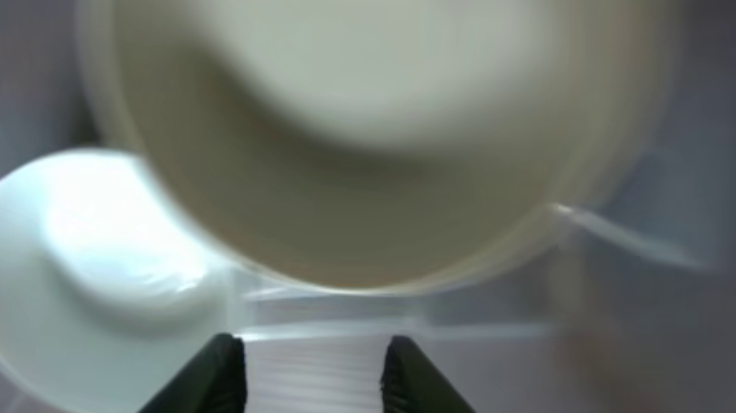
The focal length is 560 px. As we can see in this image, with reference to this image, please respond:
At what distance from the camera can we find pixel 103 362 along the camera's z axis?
256mm

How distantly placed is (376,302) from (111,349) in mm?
135

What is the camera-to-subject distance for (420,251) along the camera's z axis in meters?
0.211

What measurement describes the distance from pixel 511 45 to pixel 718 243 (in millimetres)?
162

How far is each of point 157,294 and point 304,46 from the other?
14.4 centimetres

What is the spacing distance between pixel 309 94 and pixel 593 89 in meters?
0.110

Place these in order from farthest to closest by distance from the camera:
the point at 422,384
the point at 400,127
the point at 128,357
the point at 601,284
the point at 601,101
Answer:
1. the point at 601,284
2. the point at 128,357
3. the point at 400,127
4. the point at 601,101
5. the point at 422,384

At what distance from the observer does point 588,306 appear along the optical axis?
0.303 m

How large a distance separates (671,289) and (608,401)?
0.232 ft

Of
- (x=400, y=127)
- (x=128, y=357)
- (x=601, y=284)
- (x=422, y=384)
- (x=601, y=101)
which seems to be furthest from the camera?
(x=601, y=284)

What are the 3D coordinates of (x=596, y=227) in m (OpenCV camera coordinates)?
(0.113, 0.010, 0.290)

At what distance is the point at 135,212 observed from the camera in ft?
0.844

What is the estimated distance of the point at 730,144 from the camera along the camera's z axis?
0.919 ft

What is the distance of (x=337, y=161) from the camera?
0.245 metres

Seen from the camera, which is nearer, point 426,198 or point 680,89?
point 426,198

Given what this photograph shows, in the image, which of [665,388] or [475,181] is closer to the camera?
[475,181]

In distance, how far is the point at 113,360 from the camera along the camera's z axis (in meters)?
0.258

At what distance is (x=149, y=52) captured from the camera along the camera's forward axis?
19.7 cm

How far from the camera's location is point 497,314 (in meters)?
0.302

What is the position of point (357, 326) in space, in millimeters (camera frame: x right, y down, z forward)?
(-6, 64, 302)

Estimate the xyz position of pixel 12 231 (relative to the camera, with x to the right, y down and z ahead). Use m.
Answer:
(-0.163, 0.012, 0.238)

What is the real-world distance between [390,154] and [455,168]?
0.100 ft

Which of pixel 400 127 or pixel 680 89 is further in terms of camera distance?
pixel 680 89
